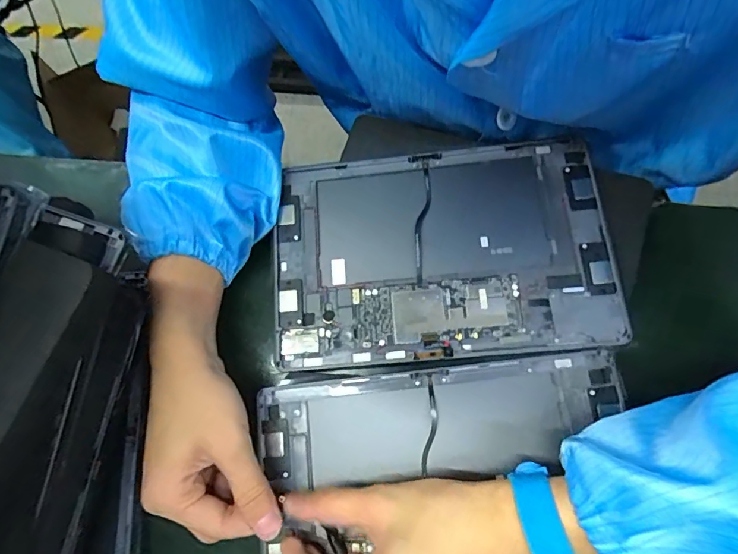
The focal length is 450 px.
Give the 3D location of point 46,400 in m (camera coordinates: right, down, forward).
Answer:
(-0.157, 0.060, 0.219)

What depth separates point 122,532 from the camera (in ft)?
1.082

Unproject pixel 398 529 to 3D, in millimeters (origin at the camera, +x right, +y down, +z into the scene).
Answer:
(16, 135, 242)

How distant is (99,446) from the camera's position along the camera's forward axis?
321 millimetres

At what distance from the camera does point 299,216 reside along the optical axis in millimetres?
371

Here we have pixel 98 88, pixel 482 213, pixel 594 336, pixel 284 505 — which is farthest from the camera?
pixel 98 88

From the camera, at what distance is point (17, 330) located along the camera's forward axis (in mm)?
214

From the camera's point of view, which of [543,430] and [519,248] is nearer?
[543,430]

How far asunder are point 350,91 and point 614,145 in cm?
21.5

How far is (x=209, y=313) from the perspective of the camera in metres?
0.327

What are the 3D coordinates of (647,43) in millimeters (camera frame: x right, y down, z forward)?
(139, -117, 226)

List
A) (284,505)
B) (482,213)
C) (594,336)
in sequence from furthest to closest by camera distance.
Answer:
(482,213) > (594,336) > (284,505)

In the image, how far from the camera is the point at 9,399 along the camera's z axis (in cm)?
20.4

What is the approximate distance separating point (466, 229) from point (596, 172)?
0.362 feet

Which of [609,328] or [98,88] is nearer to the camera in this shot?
[609,328]

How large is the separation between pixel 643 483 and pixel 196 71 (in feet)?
1.129

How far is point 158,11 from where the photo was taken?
0.968 feet

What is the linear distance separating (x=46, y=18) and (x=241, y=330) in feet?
3.040

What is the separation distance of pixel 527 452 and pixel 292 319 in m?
0.194

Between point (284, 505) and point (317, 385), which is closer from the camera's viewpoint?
point (284, 505)

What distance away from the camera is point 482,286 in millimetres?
340

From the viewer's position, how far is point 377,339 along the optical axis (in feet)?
1.114

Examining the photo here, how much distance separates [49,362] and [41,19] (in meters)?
0.982
